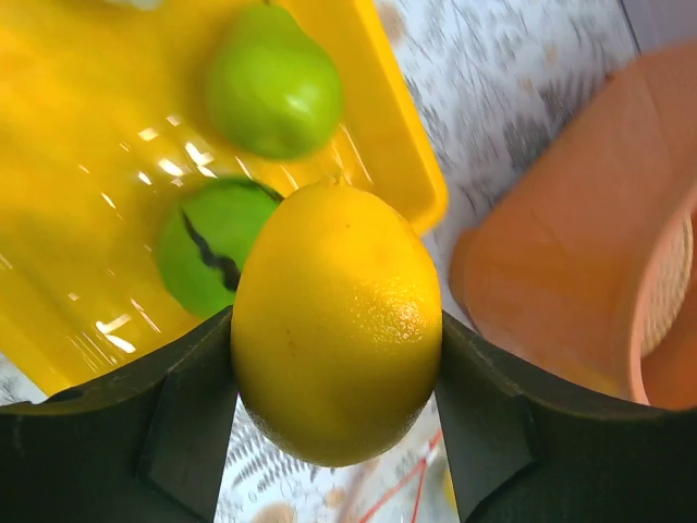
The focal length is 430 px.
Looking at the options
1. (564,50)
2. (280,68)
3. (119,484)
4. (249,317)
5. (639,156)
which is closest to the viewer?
(119,484)

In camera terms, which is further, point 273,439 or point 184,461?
point 273,439

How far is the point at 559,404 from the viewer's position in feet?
0.222

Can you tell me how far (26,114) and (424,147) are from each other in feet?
0.722

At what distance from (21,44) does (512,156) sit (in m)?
0.366

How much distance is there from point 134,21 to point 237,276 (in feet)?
0.514

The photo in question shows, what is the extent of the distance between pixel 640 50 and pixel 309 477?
1.807 feet

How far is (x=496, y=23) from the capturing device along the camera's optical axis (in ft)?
1.167

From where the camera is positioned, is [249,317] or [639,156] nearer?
[249,317]

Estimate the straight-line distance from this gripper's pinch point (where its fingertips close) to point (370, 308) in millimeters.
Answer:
43

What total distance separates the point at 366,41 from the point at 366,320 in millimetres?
193

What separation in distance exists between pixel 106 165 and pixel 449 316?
21.0 centimetres

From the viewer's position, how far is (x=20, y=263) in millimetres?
226

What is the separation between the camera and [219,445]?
116mm

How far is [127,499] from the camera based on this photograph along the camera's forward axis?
0.227ft

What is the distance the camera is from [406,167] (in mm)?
281

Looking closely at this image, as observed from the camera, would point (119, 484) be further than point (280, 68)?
No

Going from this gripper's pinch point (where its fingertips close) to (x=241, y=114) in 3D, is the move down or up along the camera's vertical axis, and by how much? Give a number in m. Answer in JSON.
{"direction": "up", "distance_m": 0.094}

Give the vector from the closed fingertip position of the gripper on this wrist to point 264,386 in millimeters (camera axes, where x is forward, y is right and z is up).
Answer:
(-36, -19, -14)

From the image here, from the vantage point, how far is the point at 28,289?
224 mm

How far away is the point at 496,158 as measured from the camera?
0.382m

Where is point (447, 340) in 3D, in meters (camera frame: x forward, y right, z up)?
(0.119, 0.030, -0.021)

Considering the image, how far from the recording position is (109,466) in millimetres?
62

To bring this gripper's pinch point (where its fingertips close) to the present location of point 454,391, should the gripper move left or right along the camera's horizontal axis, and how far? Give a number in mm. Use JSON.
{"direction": "right", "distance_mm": 31}

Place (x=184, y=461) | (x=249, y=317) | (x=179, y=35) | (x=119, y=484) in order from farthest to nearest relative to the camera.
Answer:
(x=179, y=35)
(x=249, y=317)
(x=184, y=461)
(x=119, y=484)

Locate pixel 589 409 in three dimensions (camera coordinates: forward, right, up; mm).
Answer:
(63, 38, -22)

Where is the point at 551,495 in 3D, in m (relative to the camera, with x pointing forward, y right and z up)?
(0.064, 0.032, -0.035)
